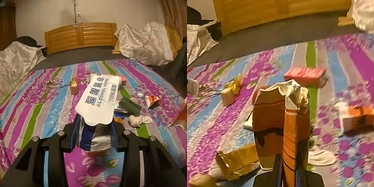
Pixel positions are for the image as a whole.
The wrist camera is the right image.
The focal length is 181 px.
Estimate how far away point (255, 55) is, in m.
0.954
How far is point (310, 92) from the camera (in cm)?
52.5
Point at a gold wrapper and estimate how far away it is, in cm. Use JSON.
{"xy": [238, 162], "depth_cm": 30.9}
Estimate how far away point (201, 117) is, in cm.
54.9
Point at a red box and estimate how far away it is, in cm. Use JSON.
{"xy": [305, 75], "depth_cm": 54.8}
